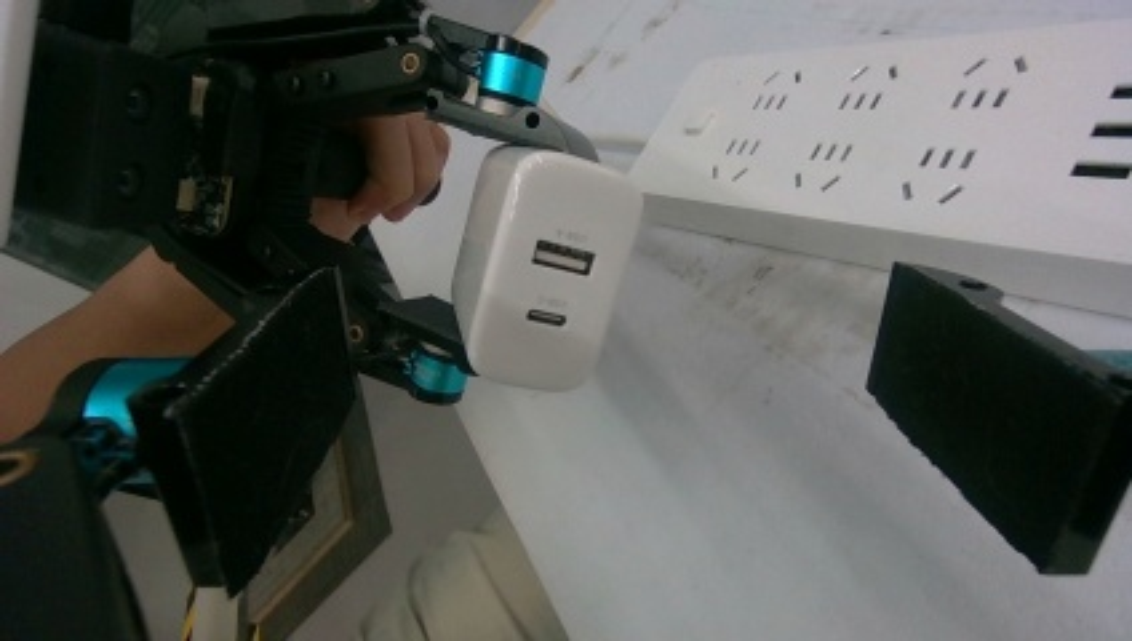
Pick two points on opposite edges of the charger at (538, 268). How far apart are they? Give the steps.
True span ≈ 4.8 cm
Edges: (506, 384), (571, 155)
Span in pixels = √((571 - 506)² + (384 - 155)²) = 238 px
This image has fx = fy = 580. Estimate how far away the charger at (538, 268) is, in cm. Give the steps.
Distance = focal length · true span / span in pixels = 580 · 4.8 / 238 = 11.7 cm
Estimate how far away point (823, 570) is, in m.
0.18
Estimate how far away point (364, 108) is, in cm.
15.4
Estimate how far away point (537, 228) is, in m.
0.11
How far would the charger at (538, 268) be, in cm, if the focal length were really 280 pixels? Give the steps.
Distance = focal length · true span / span in pixels = 280 · 4.8 / 238 = 5.6 cm
